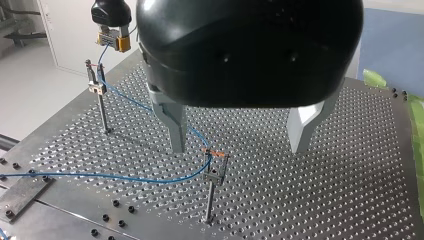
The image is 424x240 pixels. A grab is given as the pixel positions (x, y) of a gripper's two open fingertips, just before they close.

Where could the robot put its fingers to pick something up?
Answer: [[84, 72], [108, 80]]

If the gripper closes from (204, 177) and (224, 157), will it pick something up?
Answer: Yes

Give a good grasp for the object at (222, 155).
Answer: [[197, 168], [231, 166]]

